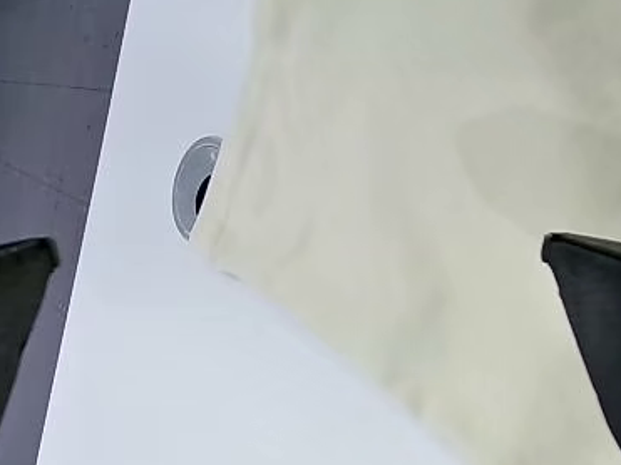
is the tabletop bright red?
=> no, it's white
How far away from the viewer does the small grey round disc at (198, 186) sit in centimetres?
=> approx. 31.3 cm
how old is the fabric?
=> Can't tell the fabric's age from a photo.
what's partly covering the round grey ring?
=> the cream cloth
Estimate how far from the lens the point at (183, 464) is. I need it in centimetres.
=> approx. 28.8 cm
how far the point at (558, 253) from the small grey round disc at (198, 186)
I need it in centimetres.
=> approx. 25.3 cm
